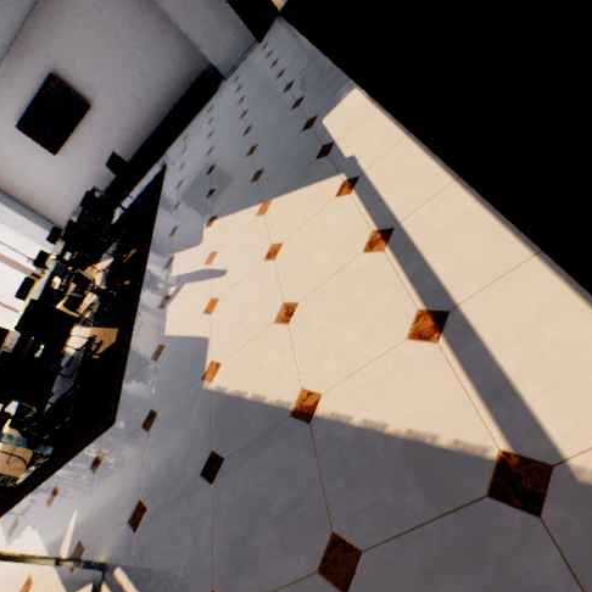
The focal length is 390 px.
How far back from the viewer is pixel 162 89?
28.7ft

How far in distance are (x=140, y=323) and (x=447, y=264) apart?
355 centimetres

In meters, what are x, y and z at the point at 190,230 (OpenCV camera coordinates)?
(-1.28, -0.78, 4.92)

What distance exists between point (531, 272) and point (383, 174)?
1381mm

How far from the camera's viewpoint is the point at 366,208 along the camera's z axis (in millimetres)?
2620

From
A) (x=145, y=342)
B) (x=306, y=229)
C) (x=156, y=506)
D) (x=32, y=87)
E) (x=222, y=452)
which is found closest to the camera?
(x=222, y=452)

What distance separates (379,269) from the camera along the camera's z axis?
2207 millimetres

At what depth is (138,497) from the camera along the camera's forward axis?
2.61 meters

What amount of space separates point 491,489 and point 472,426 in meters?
0.22

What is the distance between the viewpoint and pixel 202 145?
22.6 feet

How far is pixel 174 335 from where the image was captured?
3.61 m

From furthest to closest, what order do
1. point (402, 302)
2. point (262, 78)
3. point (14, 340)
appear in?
point (262, 78), point (14, 340), point (402, 302)

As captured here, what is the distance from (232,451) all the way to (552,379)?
1676mm

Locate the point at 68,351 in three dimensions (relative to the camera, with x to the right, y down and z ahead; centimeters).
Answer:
(-340, 85, 589)

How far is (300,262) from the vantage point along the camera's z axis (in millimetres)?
2817

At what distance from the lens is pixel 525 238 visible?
169cm

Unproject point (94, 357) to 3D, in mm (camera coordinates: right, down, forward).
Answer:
(-2494, 779, 4860)

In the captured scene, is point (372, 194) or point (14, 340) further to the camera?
point (14, 340)

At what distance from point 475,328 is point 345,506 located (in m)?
0.92

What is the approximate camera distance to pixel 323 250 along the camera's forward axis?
2.70 metres

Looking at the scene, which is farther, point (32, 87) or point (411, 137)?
point (32, 87)

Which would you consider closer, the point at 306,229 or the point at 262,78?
the point at 306,229

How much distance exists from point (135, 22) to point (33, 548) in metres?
8.80
